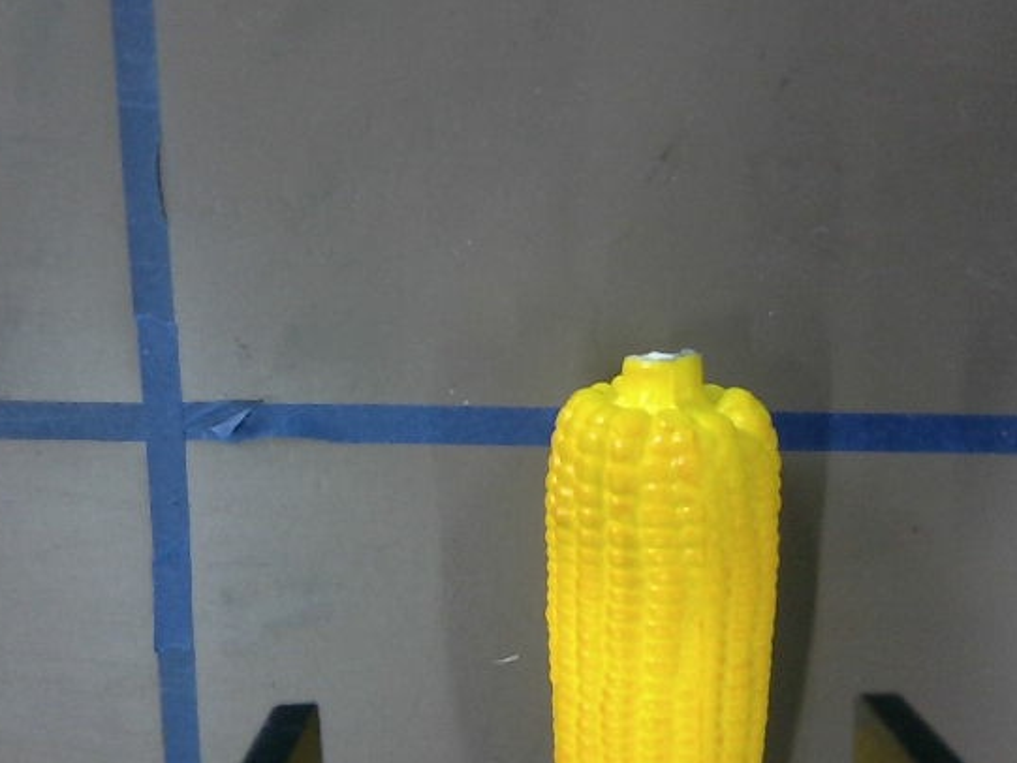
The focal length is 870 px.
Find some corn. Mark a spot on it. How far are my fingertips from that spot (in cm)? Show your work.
Where the fingertips would meet: at (582, 719), depth: about 16.0 cm
Corn: at (666, 463), depth: about 17.3 cm
Ahead = object depth - fingertip depth = 17.3 - 16.0 = 1.3 cm
Right of the fingertips: about 1.8 cm
Down from the fingertips: about -4.6 cm
Total distance = sqrt(ahead^2 + right^2 + down^2) = sqrt(1.3^2 + 1.8^2 + (-4.6)^2) = 5.1 cm
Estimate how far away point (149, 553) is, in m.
0.227
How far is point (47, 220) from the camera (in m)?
0.210
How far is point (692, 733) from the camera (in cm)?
18.3
